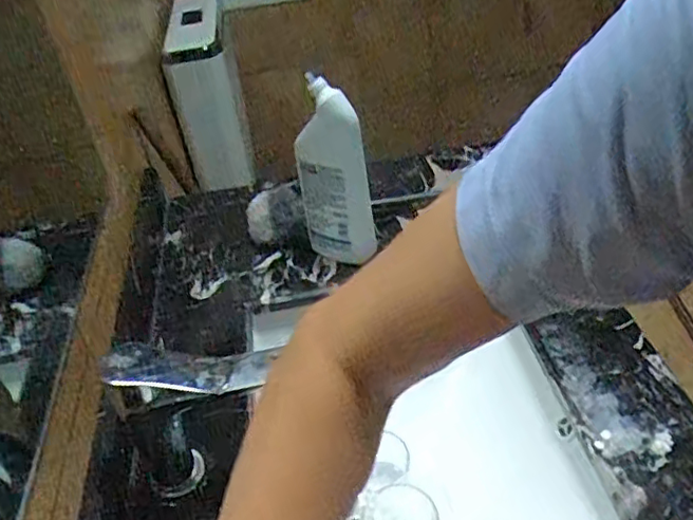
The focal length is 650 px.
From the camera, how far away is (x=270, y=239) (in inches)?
31.85

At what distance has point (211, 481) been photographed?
23.25 inches

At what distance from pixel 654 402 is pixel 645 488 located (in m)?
0.09

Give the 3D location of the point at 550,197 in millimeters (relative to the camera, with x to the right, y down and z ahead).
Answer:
(83, -26, 266)

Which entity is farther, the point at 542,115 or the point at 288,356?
the point at 288,356

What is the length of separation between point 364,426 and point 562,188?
0.17 metres

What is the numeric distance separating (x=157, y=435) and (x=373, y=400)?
11.21 inches

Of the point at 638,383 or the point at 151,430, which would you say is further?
the point at 638,383

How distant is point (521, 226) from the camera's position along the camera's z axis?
276mm

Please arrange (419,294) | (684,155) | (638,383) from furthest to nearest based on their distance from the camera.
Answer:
1. (638,383)
2. (419,294)
3. (684,155)

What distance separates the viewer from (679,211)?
9.62 inches

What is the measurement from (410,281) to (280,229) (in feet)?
1.59

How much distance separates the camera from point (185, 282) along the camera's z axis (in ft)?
2.60

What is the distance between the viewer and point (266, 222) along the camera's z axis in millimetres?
809

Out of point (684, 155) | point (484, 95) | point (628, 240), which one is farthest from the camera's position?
point (484, 95)

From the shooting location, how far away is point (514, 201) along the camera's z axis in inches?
10.95

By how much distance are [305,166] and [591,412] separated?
15.40 inches

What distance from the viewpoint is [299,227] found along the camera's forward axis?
31.63 inches

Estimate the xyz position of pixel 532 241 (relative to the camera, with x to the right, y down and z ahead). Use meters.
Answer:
(0.078, -0.008, 0.274)

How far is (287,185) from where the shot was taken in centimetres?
86.8

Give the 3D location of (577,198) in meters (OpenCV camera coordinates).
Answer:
(0.091, -0.024, 0.259)

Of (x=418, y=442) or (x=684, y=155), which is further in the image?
(x=418, y=442)

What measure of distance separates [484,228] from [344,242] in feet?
1.59
